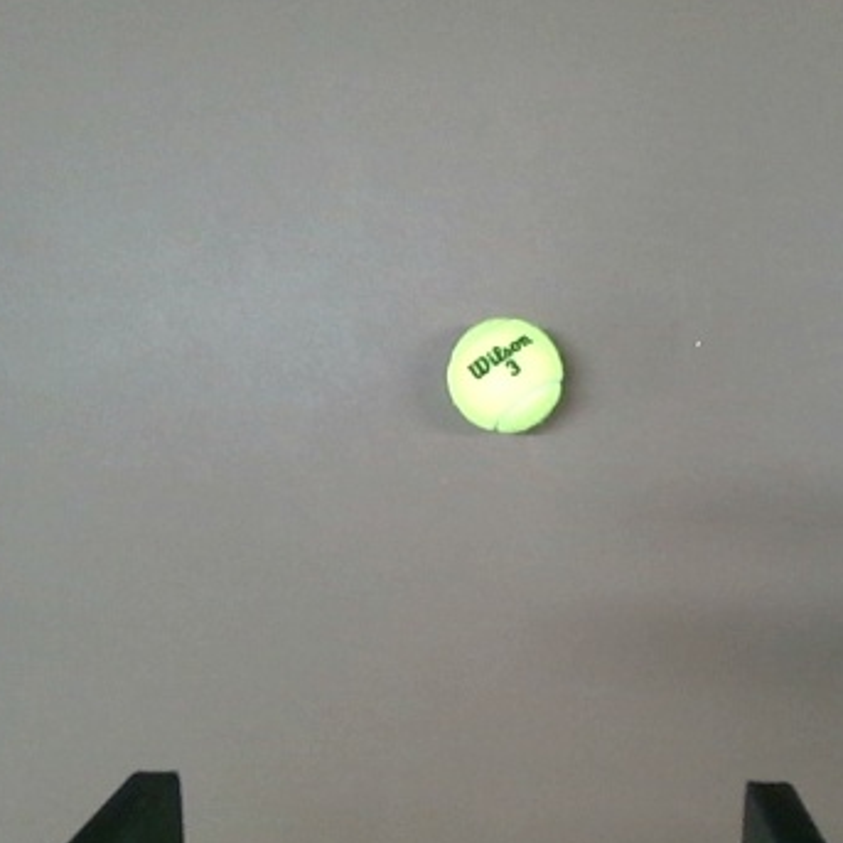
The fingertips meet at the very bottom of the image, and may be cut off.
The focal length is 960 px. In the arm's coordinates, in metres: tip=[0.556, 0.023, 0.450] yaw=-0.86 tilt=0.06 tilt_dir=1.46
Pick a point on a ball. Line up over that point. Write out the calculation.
Ball: pixel (507, 372)
Spot straight below the gripper: (538, 539)
Gap right in the image ≈ -0.013 m
Gap up in the image ≈ 0.104 m
Image right, in the arm's axes = (cos(yaw), sin(yaw)) = (cos(-0.86), sin(-0.86)) = (0.652, -0.758)
Image up, in the arm's axes = (-sin(yaw), cos(yaw)) = (0.758, 0.652)
Move = gap right × image right + gap up × image up = -0.013 × (0.652, -0.758) + 0.104 × (0.758, 0.652) = (0.070, 0.078) m
Goal = tip + move = (0.556, 0.023) + (0.070, 0.078) = (0.626, 0.101) m
Length of the move = √(0.070² + 0.078²) = 0.105 m
Already lined up (within 0.02 m)? 0.105 ≥ 0.02, so no
